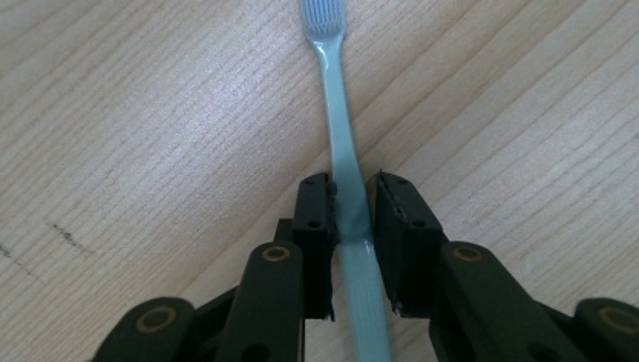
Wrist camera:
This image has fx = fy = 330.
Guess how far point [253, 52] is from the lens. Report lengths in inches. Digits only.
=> 4
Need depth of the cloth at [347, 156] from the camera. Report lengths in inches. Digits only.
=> Not in the image
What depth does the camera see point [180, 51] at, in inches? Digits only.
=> 4
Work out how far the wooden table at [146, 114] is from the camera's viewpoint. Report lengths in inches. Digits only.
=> 4
